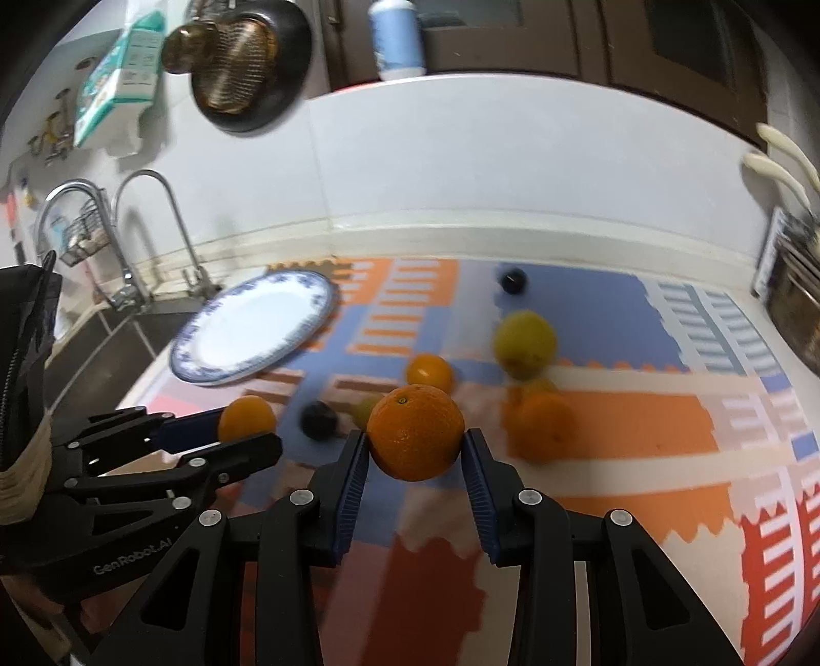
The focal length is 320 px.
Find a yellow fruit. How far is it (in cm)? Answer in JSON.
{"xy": [525, 343], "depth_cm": 21.0}
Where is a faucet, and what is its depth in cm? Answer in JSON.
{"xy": [200, 287], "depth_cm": 42.7}
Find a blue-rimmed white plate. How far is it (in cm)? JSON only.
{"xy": [269, 315], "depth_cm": 34.7}
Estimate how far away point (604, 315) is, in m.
0.28
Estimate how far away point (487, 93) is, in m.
0.27
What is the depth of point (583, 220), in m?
0.35
